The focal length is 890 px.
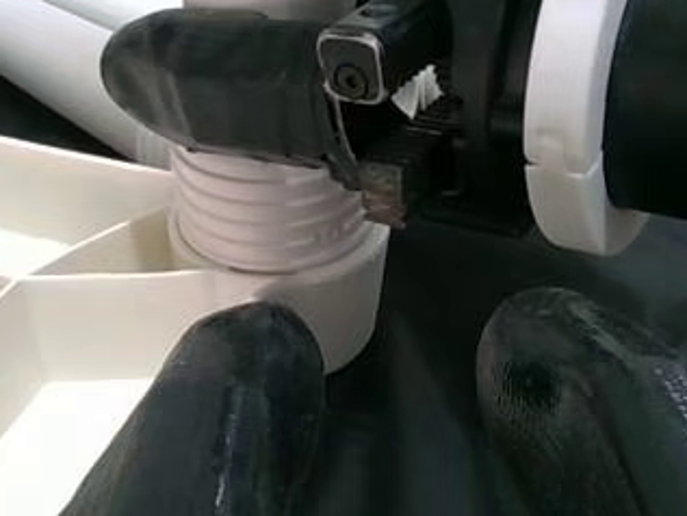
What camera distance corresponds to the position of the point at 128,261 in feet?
0.709

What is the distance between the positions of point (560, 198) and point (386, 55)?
0.036 meters

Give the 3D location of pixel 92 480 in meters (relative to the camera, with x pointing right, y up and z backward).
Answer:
(-0.021, -0.018, -0.072)

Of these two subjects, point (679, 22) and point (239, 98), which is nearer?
point (679, 22)

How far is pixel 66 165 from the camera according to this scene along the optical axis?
0.773 ft

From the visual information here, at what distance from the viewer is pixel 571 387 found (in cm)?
7.6

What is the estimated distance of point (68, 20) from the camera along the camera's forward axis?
11.82 inches

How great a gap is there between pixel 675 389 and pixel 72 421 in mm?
151

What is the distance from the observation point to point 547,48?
0.130 metres

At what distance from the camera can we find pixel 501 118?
14.3cm

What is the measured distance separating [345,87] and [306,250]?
0.061 metres

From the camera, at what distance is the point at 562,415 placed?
0.077 m

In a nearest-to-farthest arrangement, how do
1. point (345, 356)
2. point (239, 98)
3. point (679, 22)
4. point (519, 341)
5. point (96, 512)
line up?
1. point (96, 512)
2. point (519, 341)
3. point (679, 22)
4. point (239, 98)
5. point (345, 356)

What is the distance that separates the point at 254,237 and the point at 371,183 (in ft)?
0.150

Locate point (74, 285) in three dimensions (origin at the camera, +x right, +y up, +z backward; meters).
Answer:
(-0.060, -0.006, -0.196)

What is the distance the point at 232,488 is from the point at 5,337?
142 millimetres

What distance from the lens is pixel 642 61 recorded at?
12.7 cm

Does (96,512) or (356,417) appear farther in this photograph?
(356,417)

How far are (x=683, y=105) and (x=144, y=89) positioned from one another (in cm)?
10.6

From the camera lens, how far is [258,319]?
0.293ft

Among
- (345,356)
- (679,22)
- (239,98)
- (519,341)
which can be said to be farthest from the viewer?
(345,356)

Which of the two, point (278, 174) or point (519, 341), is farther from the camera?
point (278, 174)

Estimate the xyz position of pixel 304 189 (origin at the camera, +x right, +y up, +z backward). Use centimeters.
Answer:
(-0.8, 1.5, -18.6)
